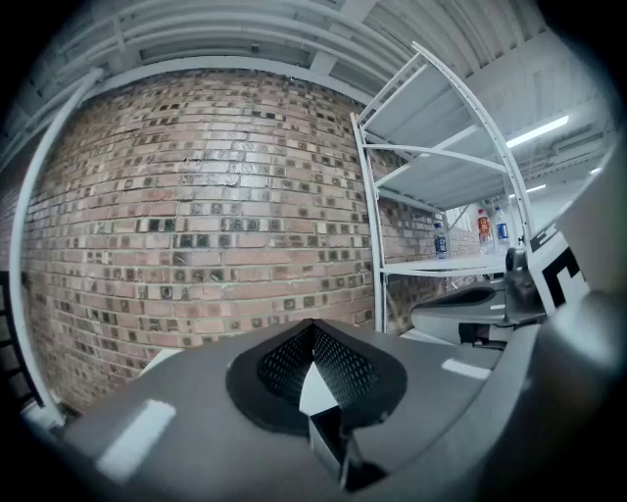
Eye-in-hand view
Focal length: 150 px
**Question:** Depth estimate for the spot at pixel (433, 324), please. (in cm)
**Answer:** About 11.7 cm.

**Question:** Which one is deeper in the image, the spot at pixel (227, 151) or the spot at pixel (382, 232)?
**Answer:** The spot at pixel (382, 232).

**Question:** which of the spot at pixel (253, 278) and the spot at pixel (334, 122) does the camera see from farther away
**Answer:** The spot at pixel (334, 122).

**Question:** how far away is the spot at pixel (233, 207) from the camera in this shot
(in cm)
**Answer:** About 50.2 cm.

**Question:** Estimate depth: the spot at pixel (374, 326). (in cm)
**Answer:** About 68.4 cm.

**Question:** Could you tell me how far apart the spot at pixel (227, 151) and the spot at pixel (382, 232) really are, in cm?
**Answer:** About 87.9 cm.

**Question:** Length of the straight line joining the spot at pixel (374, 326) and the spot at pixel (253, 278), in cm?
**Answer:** About 63.7 cm.

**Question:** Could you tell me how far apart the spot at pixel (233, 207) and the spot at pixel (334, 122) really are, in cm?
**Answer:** About 84.4 cm.

